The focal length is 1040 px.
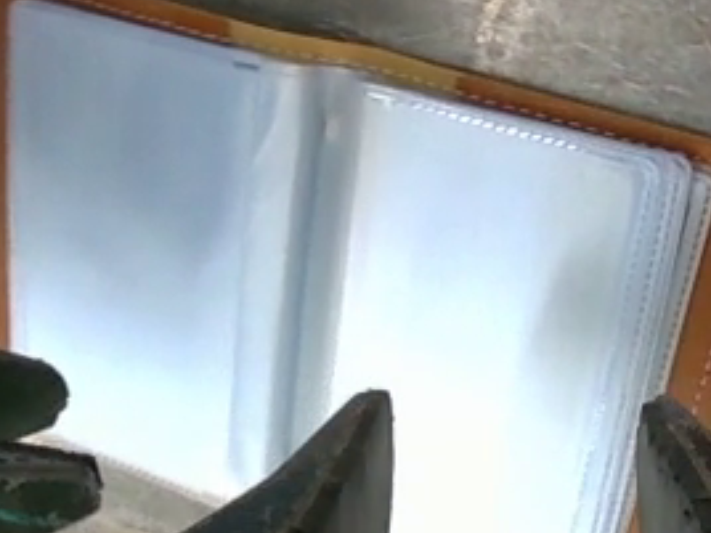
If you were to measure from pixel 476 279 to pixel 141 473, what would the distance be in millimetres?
94

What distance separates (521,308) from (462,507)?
44 millimetres

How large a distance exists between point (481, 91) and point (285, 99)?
0.04 m

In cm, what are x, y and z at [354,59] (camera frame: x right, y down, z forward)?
(0.0, -3.7, 19.1)

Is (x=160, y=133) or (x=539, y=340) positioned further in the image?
(x=160, y=133)

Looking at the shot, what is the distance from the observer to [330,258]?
0.20 m

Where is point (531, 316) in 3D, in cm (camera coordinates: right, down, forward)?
(3.2, 0.9, 18.3)

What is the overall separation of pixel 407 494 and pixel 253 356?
0.04 m

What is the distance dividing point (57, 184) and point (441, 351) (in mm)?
85

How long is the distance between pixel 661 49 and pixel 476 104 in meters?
0.03

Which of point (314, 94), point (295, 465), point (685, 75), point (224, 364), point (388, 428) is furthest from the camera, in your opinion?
point (224, 364)

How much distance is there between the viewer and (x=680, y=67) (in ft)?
0.55

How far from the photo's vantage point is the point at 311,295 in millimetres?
203

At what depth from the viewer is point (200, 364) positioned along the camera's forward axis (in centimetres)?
21.9

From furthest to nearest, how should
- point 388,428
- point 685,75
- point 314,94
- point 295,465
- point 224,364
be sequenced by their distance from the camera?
point 224,364 → point 314,94 → point 685,75 → point 388,428 → point 295,465

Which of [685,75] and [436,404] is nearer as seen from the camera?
[685,75]

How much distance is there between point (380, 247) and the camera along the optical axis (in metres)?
0.19

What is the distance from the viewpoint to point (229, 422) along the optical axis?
22.0 cm

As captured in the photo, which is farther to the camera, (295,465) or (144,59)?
(144,59)

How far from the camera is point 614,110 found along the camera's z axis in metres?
0.17

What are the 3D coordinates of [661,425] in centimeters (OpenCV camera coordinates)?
(3.8, 2.0, 12.3)

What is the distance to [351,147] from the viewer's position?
18.9 centimetres

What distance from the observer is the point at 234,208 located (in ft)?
0.67
